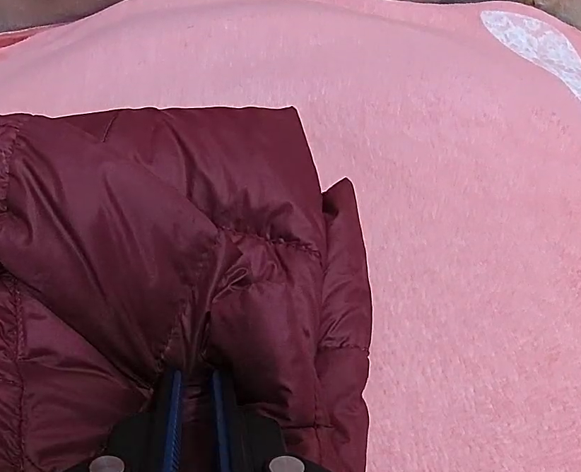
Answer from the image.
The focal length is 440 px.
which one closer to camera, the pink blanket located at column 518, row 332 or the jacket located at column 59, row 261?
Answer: the jacket
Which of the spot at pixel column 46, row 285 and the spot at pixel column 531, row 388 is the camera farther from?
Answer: the spot at pixel column 531, row 388
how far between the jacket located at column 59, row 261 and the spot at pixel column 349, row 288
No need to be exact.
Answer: roughly 3 in
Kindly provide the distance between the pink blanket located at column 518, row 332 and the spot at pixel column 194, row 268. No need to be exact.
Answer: roughly 5 in
